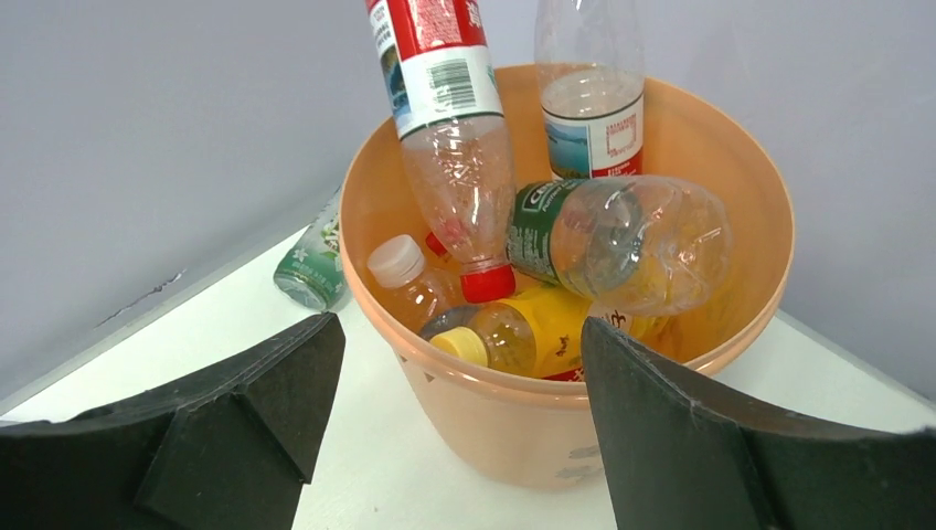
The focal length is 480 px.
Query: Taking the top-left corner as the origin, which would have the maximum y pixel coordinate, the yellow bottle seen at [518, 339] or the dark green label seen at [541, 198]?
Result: the yellow bottle
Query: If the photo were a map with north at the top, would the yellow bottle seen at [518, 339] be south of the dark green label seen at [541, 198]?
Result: yes
